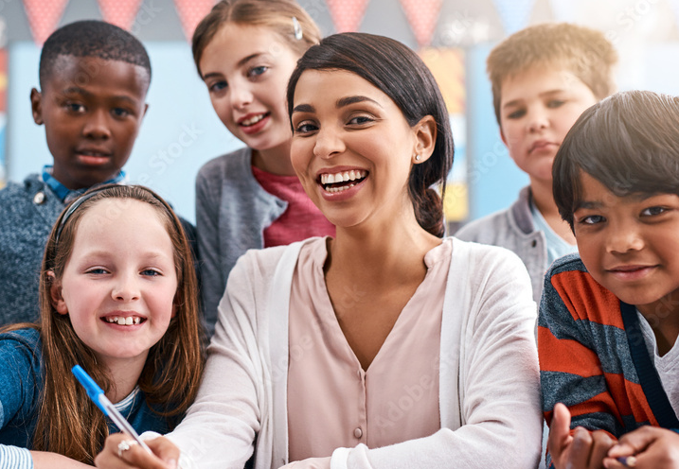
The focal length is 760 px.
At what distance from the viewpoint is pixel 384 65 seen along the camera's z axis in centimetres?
129

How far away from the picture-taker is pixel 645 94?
1.05 m

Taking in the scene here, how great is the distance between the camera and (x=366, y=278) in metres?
1.33

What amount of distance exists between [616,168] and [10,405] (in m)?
0.95

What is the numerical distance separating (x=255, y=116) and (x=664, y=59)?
250 cm

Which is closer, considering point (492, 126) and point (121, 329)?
point (121, 329)

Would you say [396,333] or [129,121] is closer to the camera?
[396,333]

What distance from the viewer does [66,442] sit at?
1.21 m

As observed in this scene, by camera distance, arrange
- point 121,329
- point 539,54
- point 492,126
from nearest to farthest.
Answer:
1. point 121,329
2. point 539,54
3. point 492,126

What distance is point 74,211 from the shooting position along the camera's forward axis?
134 cm

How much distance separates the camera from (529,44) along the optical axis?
177cm

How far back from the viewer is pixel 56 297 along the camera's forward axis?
1314 mm

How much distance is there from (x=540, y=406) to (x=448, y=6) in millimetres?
2679

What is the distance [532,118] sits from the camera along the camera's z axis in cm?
170

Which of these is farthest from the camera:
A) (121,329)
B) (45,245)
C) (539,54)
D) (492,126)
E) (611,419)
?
(492,126)

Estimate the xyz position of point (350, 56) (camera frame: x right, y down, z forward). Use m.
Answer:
(0.02, -0.30, 1.28)

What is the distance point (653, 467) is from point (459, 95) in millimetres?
2712

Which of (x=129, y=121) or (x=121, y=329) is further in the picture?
(x=129, y=121)

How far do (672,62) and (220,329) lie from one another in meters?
2.93

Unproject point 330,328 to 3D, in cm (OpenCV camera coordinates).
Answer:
(-1, 16, 128)

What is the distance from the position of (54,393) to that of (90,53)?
2.45 feet

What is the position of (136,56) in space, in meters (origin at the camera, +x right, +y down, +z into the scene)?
(-0.44, -0.39, 1.67)

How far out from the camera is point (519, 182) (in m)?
3.39
